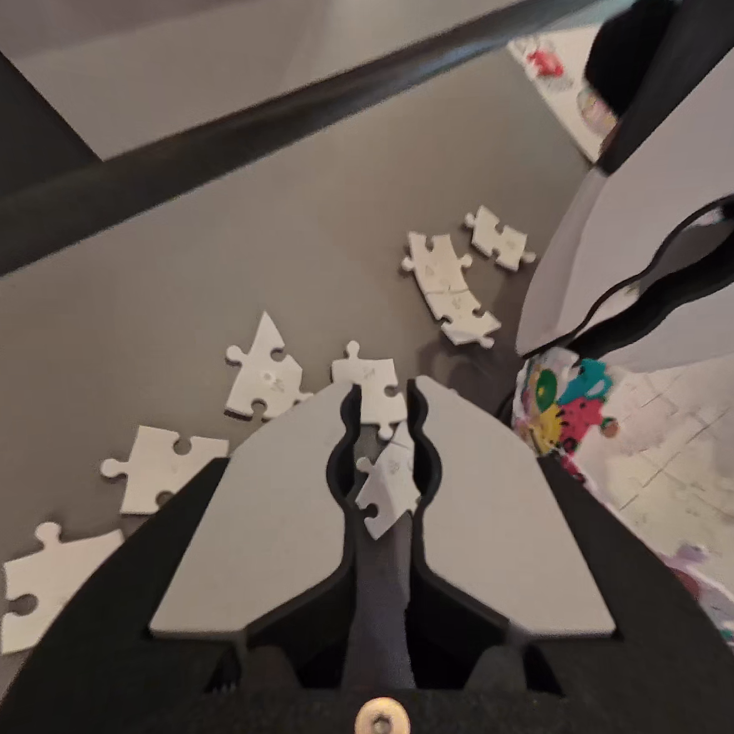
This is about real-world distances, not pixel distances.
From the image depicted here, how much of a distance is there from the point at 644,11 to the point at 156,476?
7.17 inches

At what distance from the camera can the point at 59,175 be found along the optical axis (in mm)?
177

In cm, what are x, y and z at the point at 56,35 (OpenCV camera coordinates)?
(-12.1, -12.8, 20.0)

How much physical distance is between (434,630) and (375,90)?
262 mm

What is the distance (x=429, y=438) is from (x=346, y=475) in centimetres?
2.1

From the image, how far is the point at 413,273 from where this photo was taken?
0.216 m

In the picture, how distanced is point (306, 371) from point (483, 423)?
0.092 meters

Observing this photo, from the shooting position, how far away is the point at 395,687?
0.143 m

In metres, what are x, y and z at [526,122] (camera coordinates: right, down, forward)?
(0.100, -0.148, 0.291)

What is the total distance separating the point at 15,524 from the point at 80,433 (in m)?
0.030

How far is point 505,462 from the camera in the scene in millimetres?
90

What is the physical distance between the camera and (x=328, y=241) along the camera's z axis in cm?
20.7

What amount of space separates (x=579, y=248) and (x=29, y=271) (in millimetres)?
173

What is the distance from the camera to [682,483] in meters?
0.184

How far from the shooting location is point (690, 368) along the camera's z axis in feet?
0.653

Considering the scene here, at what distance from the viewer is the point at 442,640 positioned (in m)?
0.068

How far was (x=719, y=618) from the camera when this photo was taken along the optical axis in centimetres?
10.2

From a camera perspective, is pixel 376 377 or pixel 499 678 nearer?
pixel 499 678

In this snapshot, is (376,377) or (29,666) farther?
(376,377)

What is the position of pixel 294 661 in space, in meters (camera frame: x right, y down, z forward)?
(-0.011, 0.047, 0.067)
